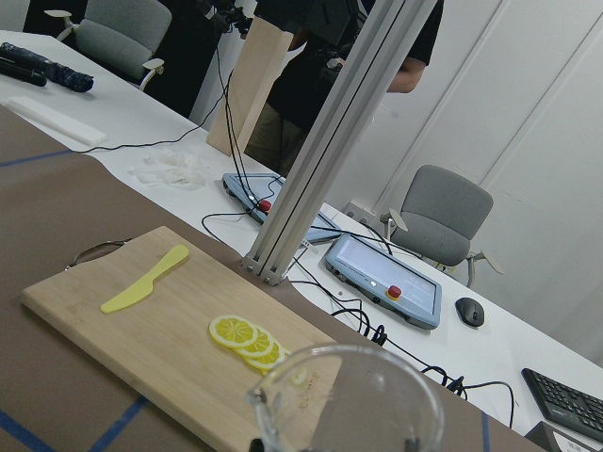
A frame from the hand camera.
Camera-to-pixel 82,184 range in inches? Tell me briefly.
Along the camera's viewing axis, pixel 82,184 is 27.0 inches out.

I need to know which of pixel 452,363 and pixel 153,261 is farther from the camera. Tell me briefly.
In this photo, of pixel 452,363 and pixel 153,261, the more distant one is pixel 452,363.

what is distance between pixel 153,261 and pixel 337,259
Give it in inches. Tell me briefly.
The distance of pixel 153,261 from pixel 337,259 is about 20.9 inches.

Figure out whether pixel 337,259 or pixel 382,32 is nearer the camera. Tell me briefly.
In the comparison between pixel 382,32 and pixel 337,259, the closer to the camera is pixel 382,32.

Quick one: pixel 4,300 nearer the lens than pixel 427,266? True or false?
True

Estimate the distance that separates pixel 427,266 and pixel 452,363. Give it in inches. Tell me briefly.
Pixel 427,266 and pixel 452,363 are 16.3 inches apart.

